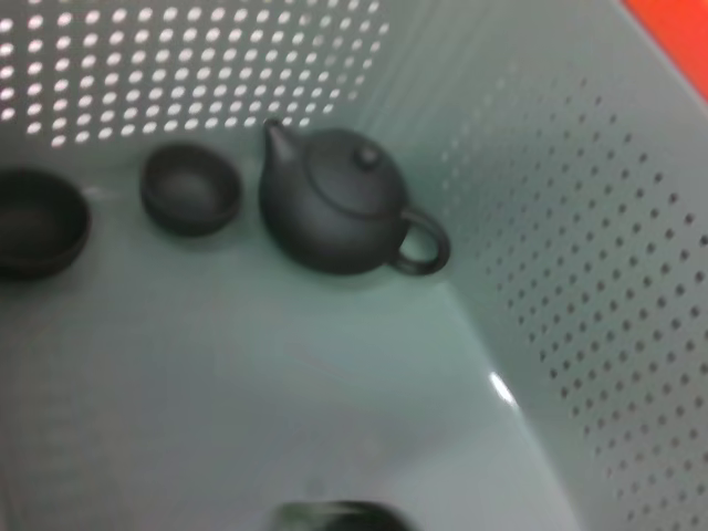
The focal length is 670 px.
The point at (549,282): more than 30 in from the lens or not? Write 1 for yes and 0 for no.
0
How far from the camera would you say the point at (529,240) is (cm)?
31.9
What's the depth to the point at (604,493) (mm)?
309
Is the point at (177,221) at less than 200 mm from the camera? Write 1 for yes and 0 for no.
0
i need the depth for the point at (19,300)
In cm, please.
27.7
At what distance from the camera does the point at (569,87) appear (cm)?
28.4
